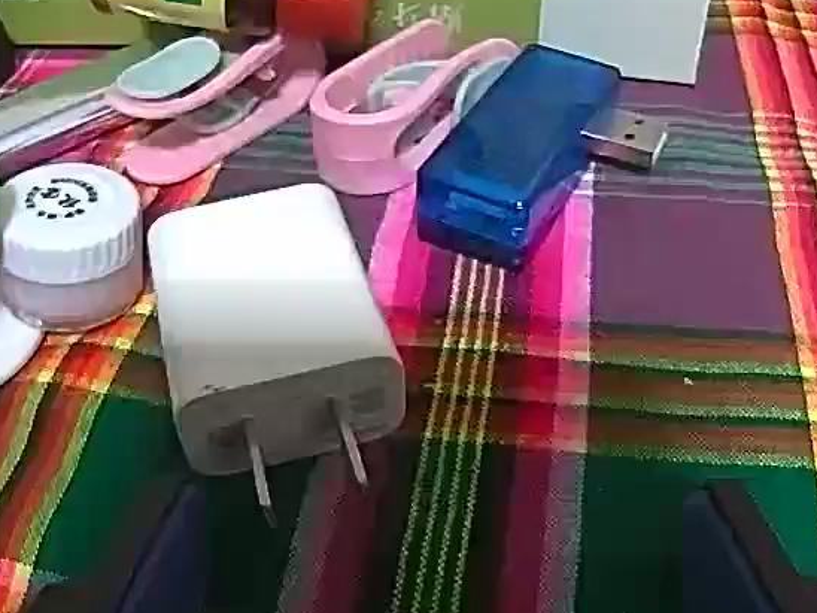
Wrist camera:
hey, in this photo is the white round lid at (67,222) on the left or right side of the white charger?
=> left
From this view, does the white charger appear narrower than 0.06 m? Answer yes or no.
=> Yes.
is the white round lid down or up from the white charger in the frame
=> up
